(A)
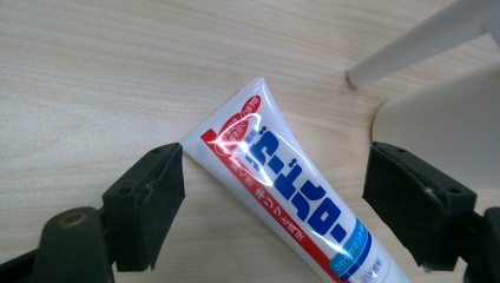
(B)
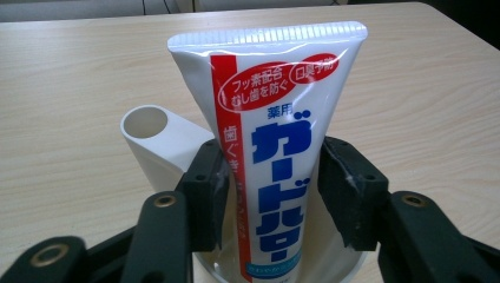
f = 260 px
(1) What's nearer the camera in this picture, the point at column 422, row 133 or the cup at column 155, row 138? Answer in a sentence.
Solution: The cup at column 155, row 138 sits closer.
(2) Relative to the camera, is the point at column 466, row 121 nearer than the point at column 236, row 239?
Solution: no
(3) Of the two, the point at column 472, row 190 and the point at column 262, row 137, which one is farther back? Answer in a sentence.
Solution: I think the point at column 472, row 190.
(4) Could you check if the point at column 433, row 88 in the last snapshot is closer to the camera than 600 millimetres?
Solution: yes
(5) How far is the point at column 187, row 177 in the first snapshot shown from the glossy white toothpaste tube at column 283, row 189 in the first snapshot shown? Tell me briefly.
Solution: Looks like 55 millimetres.
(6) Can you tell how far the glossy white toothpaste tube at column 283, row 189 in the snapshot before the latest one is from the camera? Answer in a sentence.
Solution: It's 134 millimetres away.
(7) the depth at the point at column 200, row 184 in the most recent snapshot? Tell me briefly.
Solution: Roughly 70 millimetres from the viewpoint.
